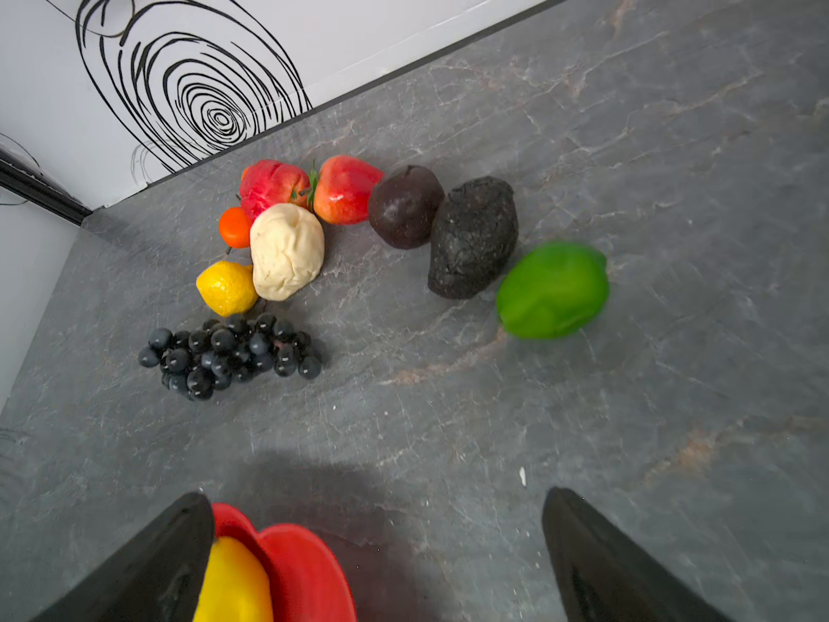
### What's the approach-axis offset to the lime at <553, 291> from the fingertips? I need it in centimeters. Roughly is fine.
about 12 cm

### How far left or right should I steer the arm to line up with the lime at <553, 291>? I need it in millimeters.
97 mm to the right

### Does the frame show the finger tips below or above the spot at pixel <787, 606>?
above

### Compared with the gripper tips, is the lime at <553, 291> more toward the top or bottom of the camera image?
top

